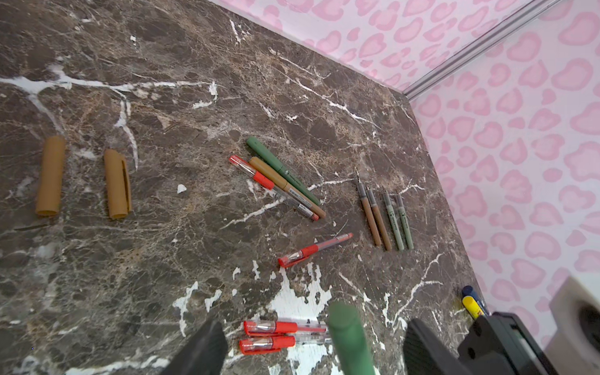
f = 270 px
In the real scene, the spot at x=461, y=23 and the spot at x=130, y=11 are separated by seventy-two centimetres, point to point.
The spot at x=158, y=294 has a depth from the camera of twenty-five centimetres.
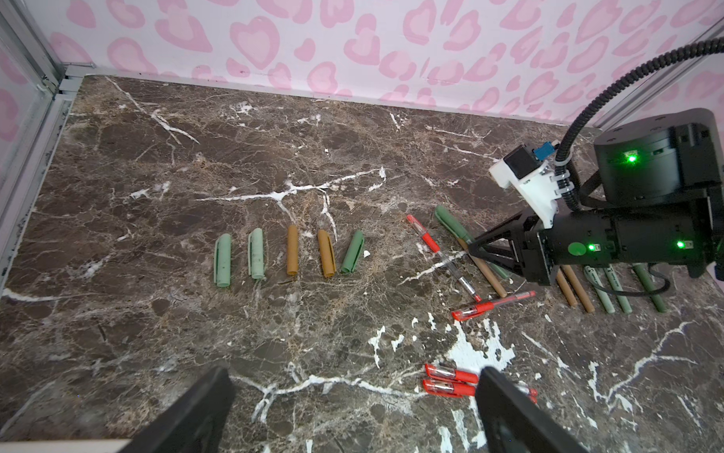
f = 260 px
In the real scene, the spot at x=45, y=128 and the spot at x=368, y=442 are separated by fifty-three centimetres, point to point.
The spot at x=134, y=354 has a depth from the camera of twenty-four centimetres.
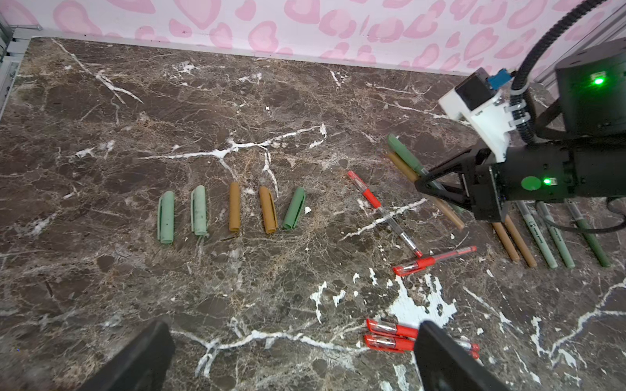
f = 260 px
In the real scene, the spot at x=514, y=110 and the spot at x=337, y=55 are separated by thirty-seven centimetres, point to point.
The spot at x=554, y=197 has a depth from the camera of twenty-eight centimetres.
